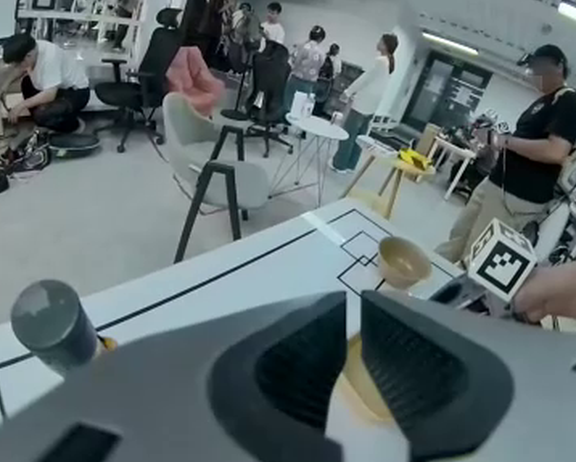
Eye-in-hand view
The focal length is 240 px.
Of the spot at pixel <333, 26> and the spot at pixel <185, 78>, the more distant from the viewpoint is the spot at pixel <333, 26>.
The range from the camera to the spot at pixel <406, 110> is 4.09 m.
In camera coordinates, the spot at pixel <531, 90> has a depth of 2.52 m.
The spot at pixel <255, 261> has a depth from the camera of 0.42 m.
